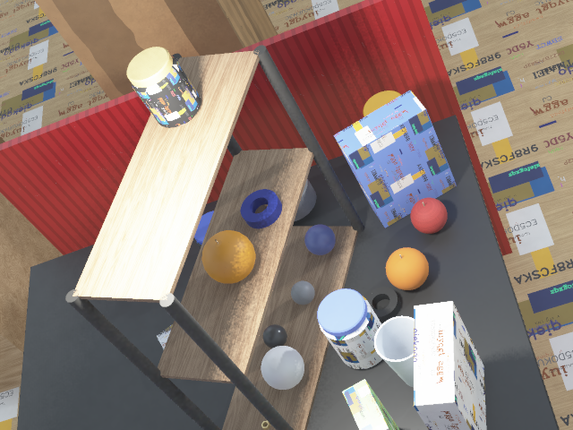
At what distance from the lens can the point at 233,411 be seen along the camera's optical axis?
163.0cm

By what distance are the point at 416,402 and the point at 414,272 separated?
34.9 centimetres

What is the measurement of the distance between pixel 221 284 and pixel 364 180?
1.077 ft

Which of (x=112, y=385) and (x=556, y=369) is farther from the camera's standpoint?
(x=556, y=369)

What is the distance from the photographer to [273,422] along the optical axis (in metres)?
1.451

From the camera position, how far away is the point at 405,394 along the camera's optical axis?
1.534m

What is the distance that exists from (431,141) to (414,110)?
75mm

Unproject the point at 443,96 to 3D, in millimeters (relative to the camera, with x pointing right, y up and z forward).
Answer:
(329, 249, 1989)

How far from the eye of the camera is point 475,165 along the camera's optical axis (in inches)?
85.18

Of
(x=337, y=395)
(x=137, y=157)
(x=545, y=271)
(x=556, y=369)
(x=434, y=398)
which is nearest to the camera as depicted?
(x=434, y=398)

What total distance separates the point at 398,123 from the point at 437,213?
0.599 feet

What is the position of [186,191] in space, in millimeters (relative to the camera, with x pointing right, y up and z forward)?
(-137, 33, 1305)

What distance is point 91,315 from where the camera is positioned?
4.245 feet

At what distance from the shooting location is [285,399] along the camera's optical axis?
63.21 inches

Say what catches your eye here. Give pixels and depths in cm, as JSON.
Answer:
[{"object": "box", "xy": [447, 371], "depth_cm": 130.0}]

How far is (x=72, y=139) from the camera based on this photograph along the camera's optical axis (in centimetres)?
196.6

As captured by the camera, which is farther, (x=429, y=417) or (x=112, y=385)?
(x=112, y=385)

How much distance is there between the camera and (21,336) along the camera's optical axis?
2689mm
